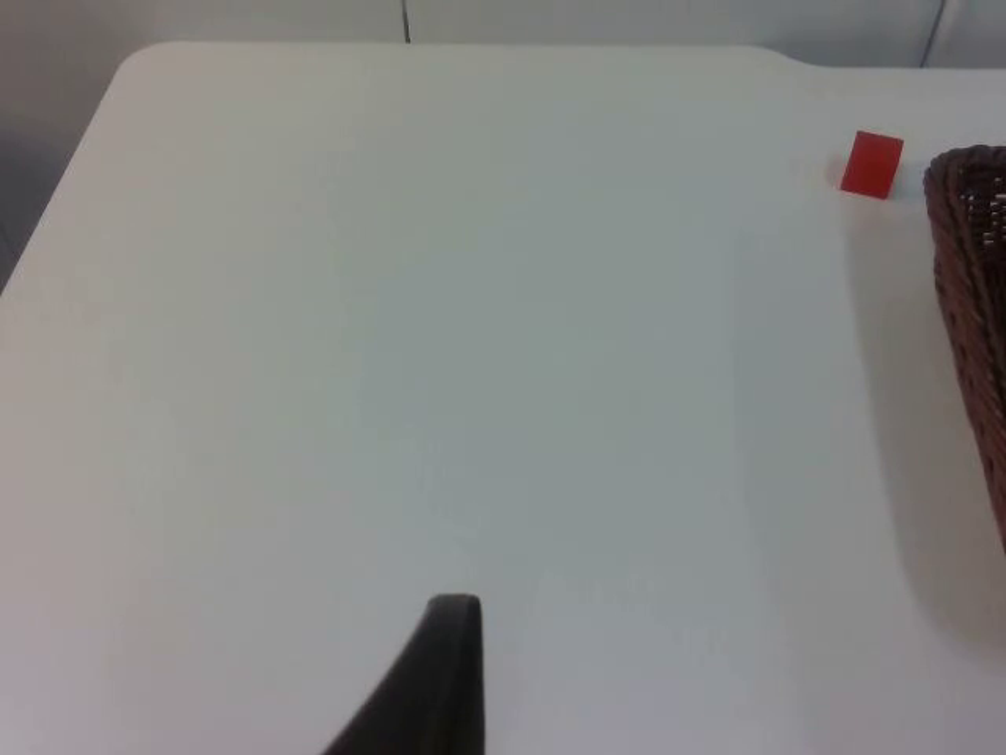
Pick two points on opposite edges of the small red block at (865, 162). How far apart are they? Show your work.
Real span ≈ 3.0 cm
Opposite edges: (848, 157), (895, 171)
Apparent span = √((895 − 848)² + (171 − 157)²) = 49 px
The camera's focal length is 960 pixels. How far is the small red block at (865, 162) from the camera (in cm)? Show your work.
Distance from the camera = focal length × real span ÷ apparent span = 960 × 3.0 ÷ 49 = 58.8 cm
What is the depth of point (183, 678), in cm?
41.4
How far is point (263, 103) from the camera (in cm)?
69.5
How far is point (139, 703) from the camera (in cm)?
40.7
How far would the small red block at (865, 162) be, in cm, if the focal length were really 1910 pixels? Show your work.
Distance from the camera = focal length × real span ÷ apparent span = 1910 × 3.0 ÷ 49 = 116.9 cm
